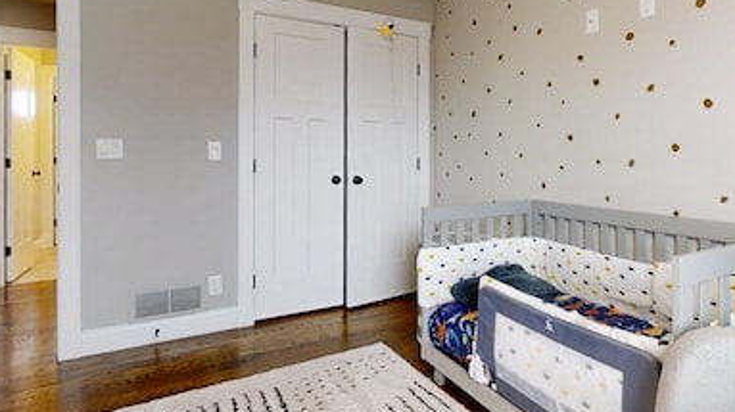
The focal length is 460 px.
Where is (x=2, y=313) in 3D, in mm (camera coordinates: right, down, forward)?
(-2419, 688, 3805)

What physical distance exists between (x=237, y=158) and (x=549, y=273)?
6.69ft

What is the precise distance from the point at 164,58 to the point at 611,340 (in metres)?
2.77

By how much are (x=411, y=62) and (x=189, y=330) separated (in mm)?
2328

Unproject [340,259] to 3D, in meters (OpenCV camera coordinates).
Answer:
(-0.15, 0.36, 3.47)

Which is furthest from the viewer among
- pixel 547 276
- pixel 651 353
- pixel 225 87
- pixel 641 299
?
pixel 225 87

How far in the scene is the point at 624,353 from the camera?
1236 millimetres

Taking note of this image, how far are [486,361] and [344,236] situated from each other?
1.78m

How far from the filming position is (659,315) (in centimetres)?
179

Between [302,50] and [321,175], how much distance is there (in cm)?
87

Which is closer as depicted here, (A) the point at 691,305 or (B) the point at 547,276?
(A) the point at 691,305

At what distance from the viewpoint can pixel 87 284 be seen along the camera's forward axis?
291 cm

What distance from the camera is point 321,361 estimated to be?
102 inches

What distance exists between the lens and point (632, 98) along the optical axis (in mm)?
1897

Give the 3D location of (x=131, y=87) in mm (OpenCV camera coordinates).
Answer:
(-1296, -702, 2851)

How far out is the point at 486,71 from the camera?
2901 mm

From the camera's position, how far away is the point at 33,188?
5.39 meters

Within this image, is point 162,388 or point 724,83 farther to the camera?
point 162,388

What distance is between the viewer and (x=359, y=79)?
3341 millimetres

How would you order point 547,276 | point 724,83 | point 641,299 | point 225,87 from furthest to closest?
point 225,87 → point 547,276 → point 641,299 → point 724,83

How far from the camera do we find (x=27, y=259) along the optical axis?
202 inches

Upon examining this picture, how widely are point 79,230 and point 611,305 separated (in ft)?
9.12

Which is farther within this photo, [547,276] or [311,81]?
[311,81]
